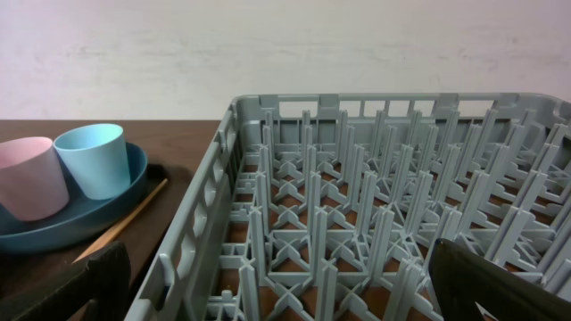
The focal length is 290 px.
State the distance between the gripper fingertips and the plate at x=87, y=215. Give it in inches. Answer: 11.5 inches.
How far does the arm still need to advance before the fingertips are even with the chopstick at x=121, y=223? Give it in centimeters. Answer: 20.6 centimeters.
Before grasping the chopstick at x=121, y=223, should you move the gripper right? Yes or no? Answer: No.
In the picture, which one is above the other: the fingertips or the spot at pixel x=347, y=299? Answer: The fingertips.
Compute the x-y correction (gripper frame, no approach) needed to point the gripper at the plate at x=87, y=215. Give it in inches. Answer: 8.1 inches left, 4.2 inches down.
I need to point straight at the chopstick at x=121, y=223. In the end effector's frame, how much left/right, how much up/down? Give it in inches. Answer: 7.6 inches left, 5.5 inches down.
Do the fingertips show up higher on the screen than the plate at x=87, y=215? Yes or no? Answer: No.
